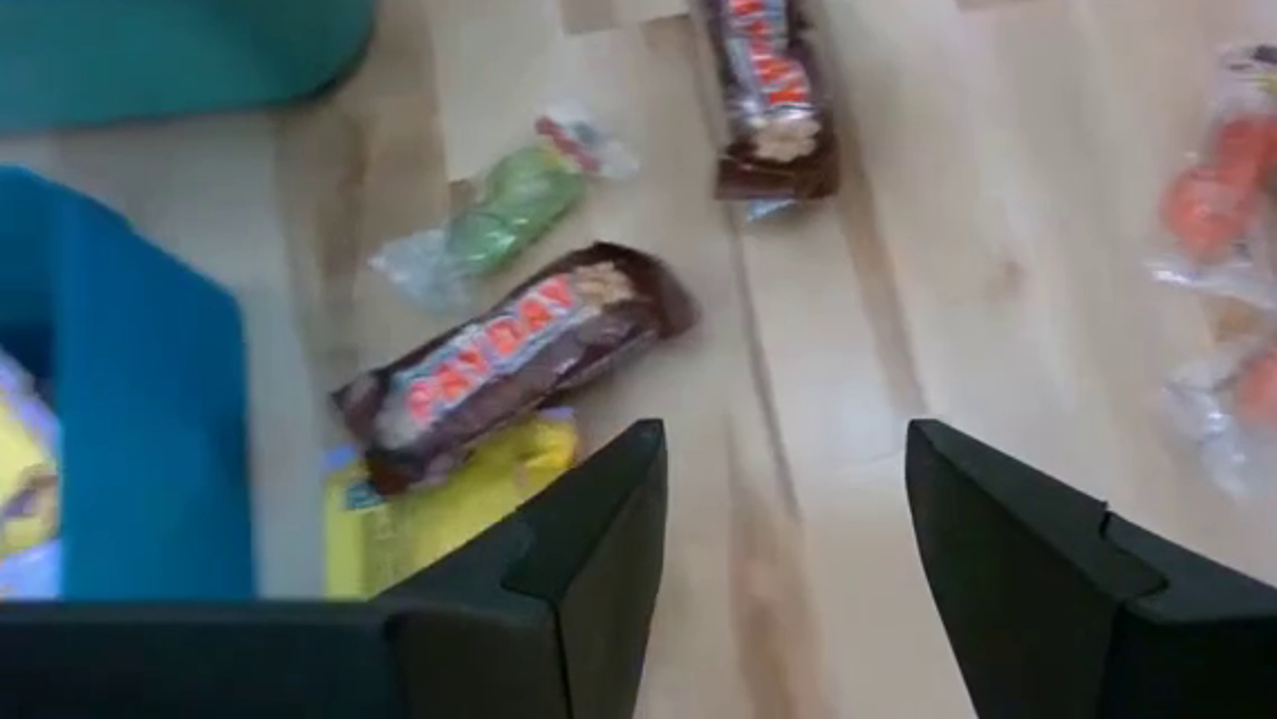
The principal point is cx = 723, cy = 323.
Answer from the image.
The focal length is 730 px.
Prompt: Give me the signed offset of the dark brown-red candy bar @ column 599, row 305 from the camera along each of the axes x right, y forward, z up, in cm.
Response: (-3.4, 19.8, 0.5)

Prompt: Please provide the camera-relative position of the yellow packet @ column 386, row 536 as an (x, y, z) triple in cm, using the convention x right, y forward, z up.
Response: (-9.2, 19.8, -5.9)

